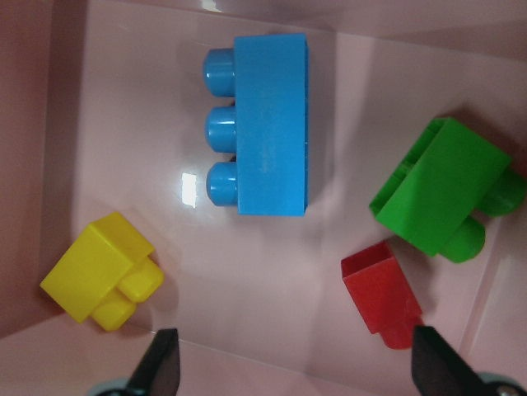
- Given the gripper's current pointing direction, how far ahead of the fingertips is the red block located at (375, 282)?
A. 0.088 m B. 0.140 m C. 0.055 m D. 0.222 m
- C
- How far do the arm's fingertips sit from the yellow block located at (104, 274)?
A. 0.142 m B. 0.077 m
- A
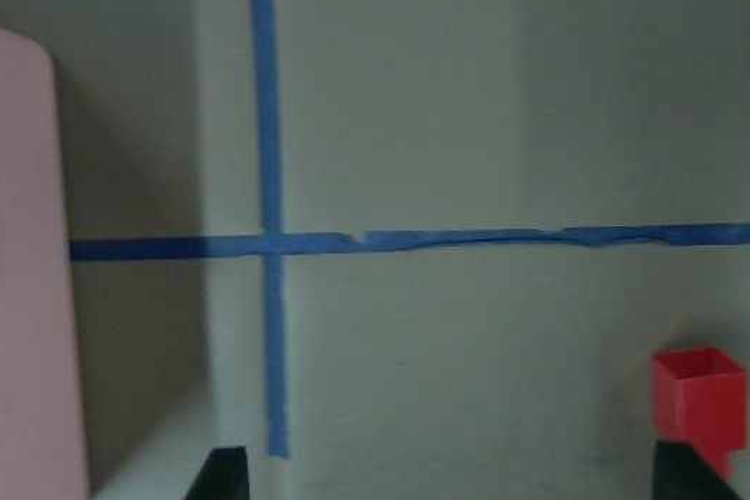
- Given the gripper's current pointing direction, how far ahead of the fingertips is the red block located at (699, 383)?
A. 0.120 m B. 0.250 m C. 0.173 m
- A
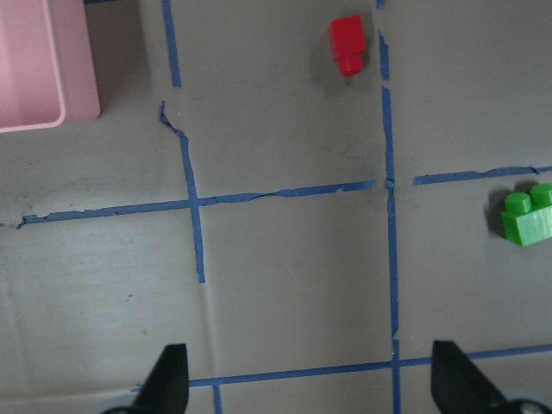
- Given the gripper's current pointing direction, how far ahead of the fingertips is the red block located at (348, 40)?
A. 0.136 m B. 0.280 m C. 0.576 m
- B
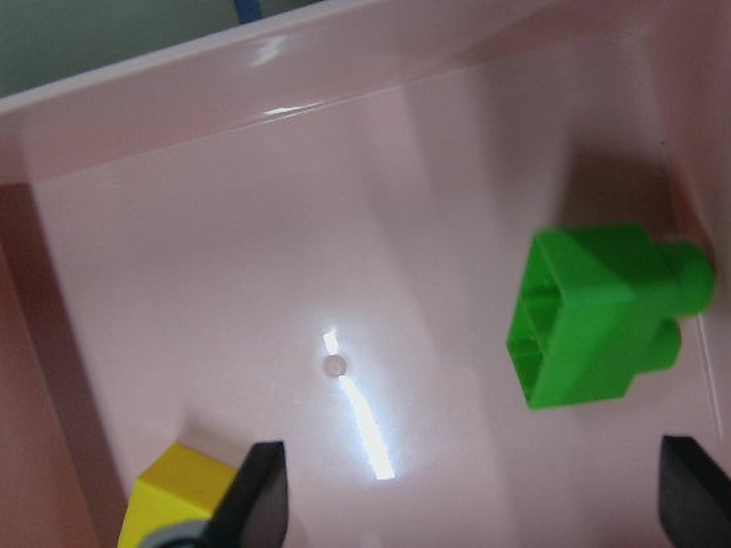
- Given the gripper's current pointing direction, how far ahead of the fingertips is the yellow block located at (186, 482)?
A. 0.893 m B. 0.436 m C. 0.213 m D. 0.104 m
- D
